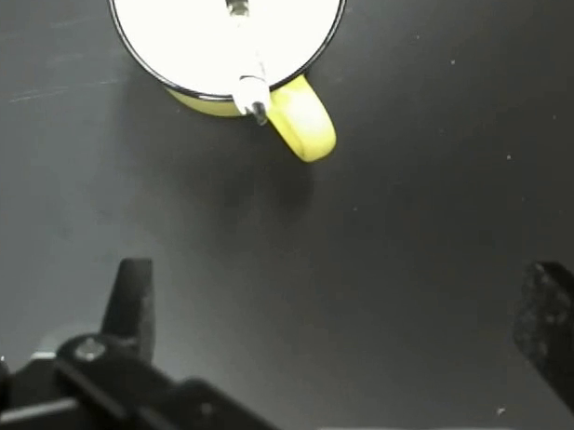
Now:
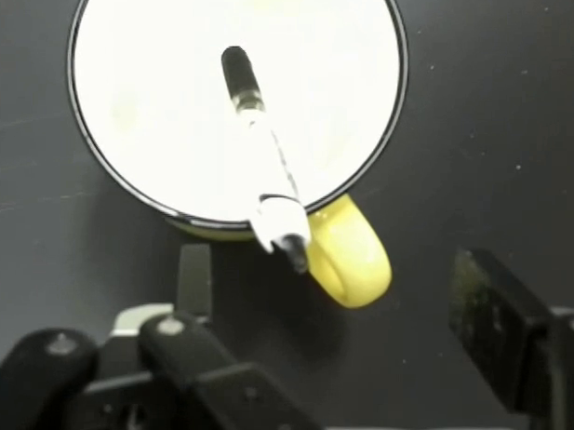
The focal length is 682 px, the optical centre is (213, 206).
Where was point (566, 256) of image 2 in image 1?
[486, 132]
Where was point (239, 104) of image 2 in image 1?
[232, 11]
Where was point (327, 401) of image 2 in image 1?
[298, 237]
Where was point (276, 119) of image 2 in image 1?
[257, 22]
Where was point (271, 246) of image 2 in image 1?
[245, 111]
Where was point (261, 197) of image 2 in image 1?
[240, 77]
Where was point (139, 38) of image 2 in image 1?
out of view
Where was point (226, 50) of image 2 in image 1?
out of view
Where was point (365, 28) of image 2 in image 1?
out of view
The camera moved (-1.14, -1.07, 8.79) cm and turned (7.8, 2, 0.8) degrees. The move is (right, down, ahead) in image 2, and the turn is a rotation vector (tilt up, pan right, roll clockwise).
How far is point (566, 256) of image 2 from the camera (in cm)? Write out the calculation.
In image 1: (486, 132)
Lens distortion: small
With the camera's turn undone = (486, 132) rotated by (-7.8, -2, -0.8) degrees = (457, 222)
Parallax in x = 457 − 566 = -109 px
Pixels from centre = 457 − 213 = 244 px
Depth = (focal length × move right − pixels from centre × move ahead) / parallax = (682 × (-1.14) − 244 × 8.79) / (-109) = (-777.48 − 2144.76) / (-109) = -2922.24 / (-109) = 26.8 cm
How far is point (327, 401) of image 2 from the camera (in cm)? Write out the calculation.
In image 1: (298, 237)
Lens distortion: small
With the camera's turn undone = (298, 237) rotated by (-7.8, -2, -0.8) degrees = (276, 330)
Parallax in y = 330 − 401 = -71 px
Pixels from centre = 330 − 206 = 124 px
Depth = (focal length × move down − pixels from centre × move ahead) / parallax = (682 × (-1.07) − 124 × 8.79) / (-71) = (-729.74 − 1089.96) / (-71) = -1819.7 / (-71) = 25.6 cm
